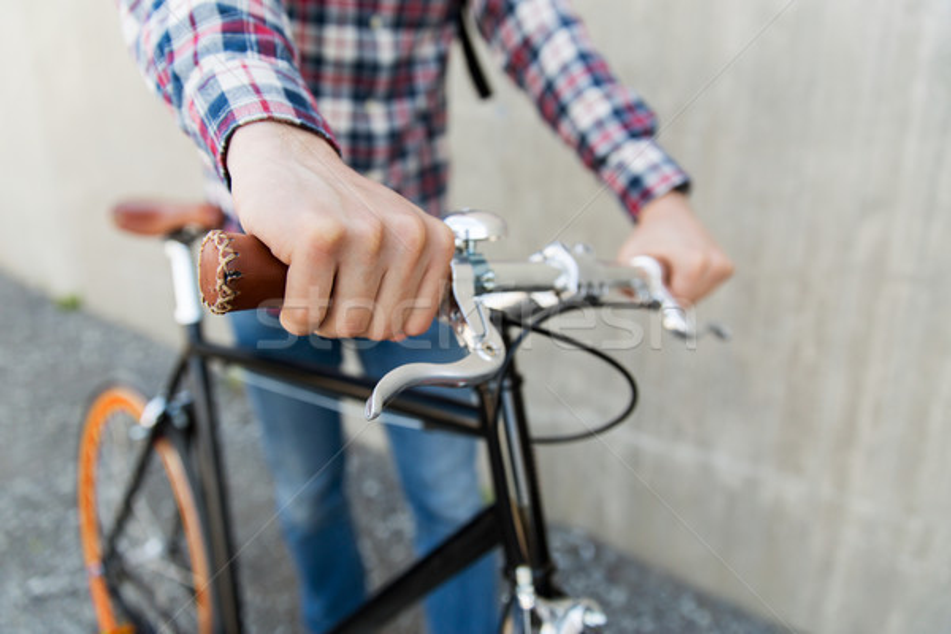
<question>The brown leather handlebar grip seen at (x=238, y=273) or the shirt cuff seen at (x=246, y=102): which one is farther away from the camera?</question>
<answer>the shirt cuff</answer>
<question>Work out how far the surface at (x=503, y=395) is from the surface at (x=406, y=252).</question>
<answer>213 mm</answer>
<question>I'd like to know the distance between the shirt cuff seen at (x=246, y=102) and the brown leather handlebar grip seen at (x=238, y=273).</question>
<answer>136 mm</answer>
